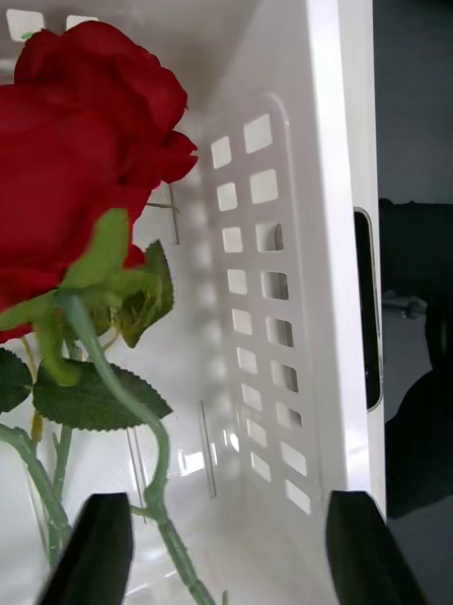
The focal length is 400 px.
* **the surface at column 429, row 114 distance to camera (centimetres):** 116
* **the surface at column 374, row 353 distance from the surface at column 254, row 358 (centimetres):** 13
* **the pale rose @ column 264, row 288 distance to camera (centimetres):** Not in view
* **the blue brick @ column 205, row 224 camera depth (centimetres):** No blue brick in view
